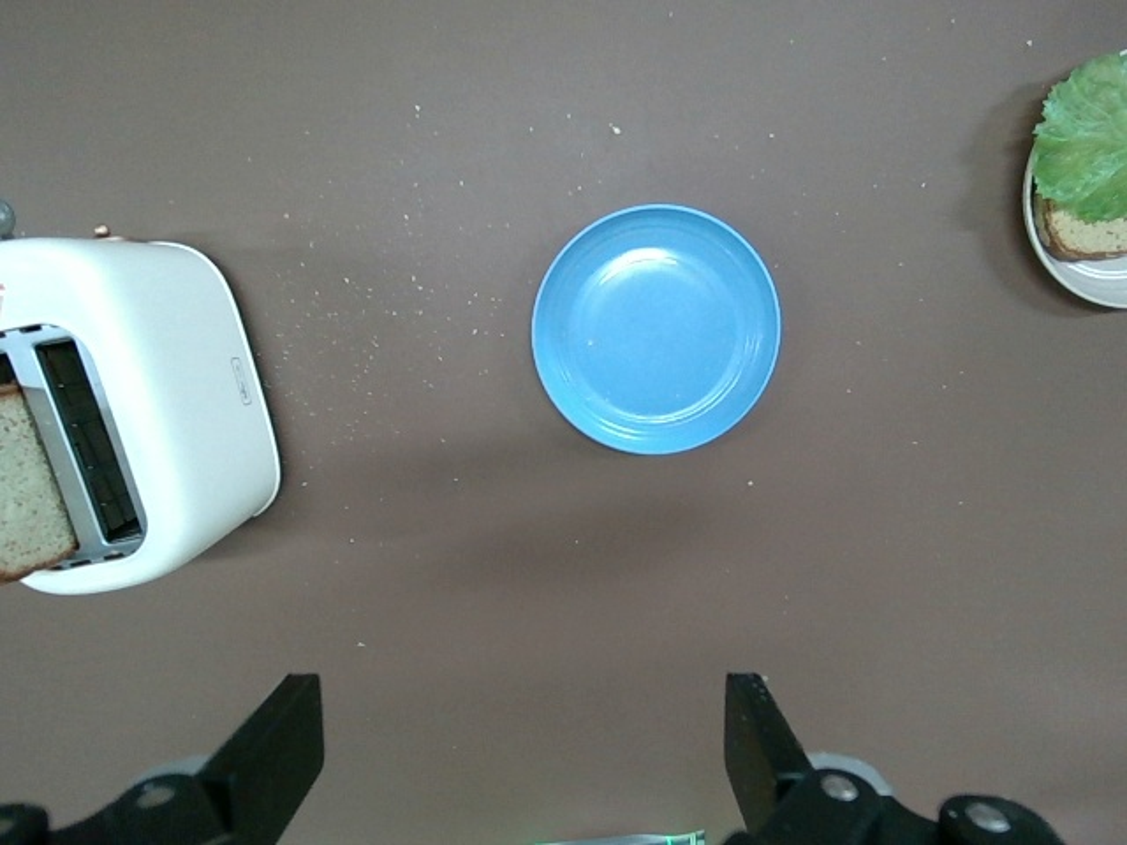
Find the true width of the blue plate.
1. 95 mm
2. 198 mm
Answer: 2. 198 mm
